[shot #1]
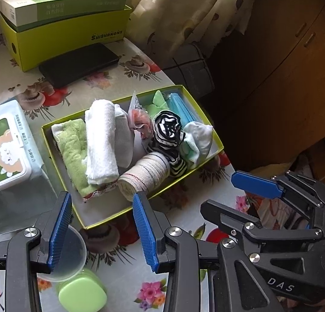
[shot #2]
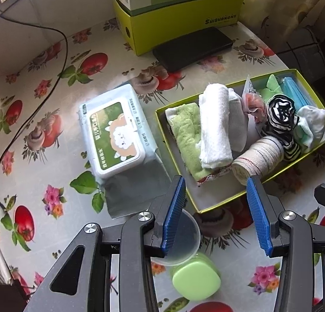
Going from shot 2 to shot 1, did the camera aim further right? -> yes
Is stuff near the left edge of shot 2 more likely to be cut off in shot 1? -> yes
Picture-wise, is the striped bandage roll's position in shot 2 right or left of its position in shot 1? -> right
